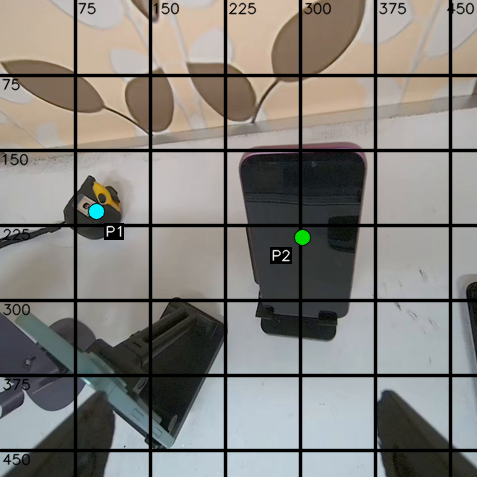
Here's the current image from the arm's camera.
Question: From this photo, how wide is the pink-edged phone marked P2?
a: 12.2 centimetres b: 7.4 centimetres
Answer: b

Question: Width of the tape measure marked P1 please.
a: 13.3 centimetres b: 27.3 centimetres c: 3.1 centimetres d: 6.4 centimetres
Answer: d

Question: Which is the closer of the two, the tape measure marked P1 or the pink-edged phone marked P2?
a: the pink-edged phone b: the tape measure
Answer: a

